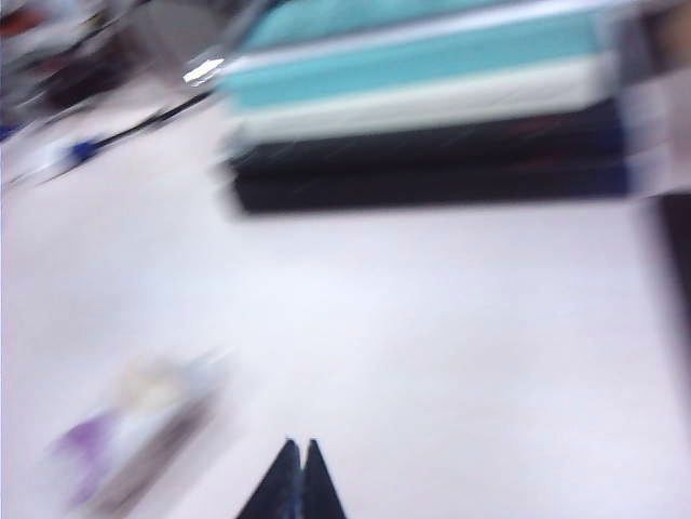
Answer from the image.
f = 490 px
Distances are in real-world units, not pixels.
The distance of point (x=531, y=172) from point (x=58, y=343) is about 343 mm.
Of point (x=312, y=433) and point (x=450, y=214), the more distant from the viewpoint is point (x=450, y=214).
The nearer to the camera, of point (x=198, y=97) and point (x=531, y=172), is point (x=531, y=172).
